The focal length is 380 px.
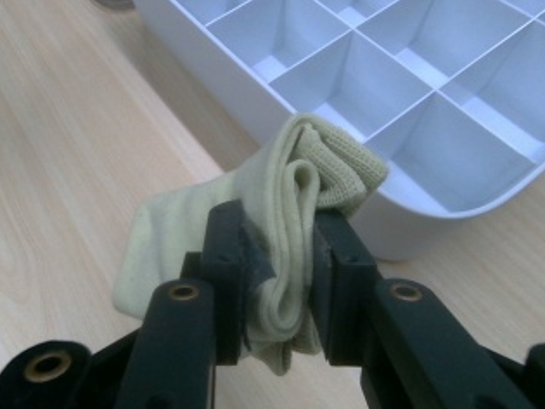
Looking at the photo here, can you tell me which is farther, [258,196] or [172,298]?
[258,196]

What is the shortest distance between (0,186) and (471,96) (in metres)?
0.332

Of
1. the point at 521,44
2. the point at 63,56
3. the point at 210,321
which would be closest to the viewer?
the point at 210,321

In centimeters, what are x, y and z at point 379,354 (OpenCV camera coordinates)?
(2.0, 2.8, 7.1)

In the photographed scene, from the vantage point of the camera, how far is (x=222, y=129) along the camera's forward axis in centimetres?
26.6

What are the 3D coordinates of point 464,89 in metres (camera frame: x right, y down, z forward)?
(0.115, -0.070, 0.239)

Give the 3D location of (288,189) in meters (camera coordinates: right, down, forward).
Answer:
(0.004, -0.004, 0.093)

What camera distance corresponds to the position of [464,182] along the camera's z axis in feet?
0.742

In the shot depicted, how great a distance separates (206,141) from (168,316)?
212 millimetres

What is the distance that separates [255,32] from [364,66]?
0.081 metres

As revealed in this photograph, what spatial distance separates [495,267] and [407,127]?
0.093 m

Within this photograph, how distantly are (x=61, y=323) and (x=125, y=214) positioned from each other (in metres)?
0.076

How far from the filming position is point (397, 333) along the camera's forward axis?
0.203 feet

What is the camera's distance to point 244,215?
97 millimetres

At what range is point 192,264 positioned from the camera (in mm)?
83

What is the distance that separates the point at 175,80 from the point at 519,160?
22.9 centimetres

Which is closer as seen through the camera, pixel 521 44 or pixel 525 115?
pixel 521 44

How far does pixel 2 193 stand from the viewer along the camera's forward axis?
0.807 ft

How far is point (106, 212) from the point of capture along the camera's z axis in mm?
240

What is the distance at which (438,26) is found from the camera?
0.274 metres

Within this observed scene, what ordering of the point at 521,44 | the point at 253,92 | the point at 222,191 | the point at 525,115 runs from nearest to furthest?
the point at 222,191, the point at 253,92, the point at 521,44, the point at 525,115

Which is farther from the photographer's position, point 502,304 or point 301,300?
point 502,304

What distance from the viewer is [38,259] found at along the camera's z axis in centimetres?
22.6
